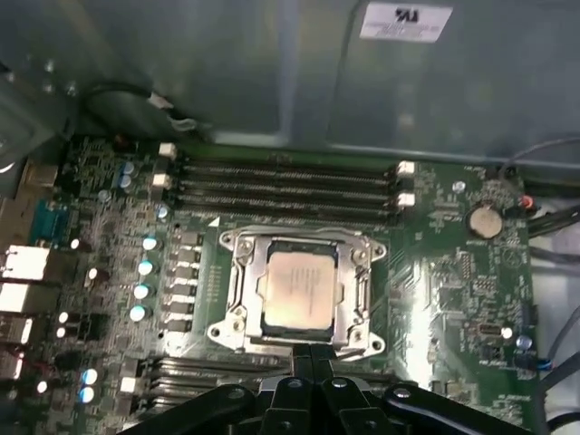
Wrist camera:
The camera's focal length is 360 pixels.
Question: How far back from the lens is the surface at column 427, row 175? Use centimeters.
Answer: Approximately 23.9 cm.

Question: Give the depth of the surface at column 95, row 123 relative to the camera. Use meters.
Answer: Approximately 0.213 m.

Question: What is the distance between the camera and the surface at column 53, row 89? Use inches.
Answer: Approximately 7.2 in.

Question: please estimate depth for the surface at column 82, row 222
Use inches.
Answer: Approximately 9.0 in.

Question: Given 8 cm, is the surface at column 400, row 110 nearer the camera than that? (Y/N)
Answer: N.

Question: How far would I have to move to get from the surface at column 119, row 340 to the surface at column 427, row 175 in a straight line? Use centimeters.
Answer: Approximately 21.9 cm.

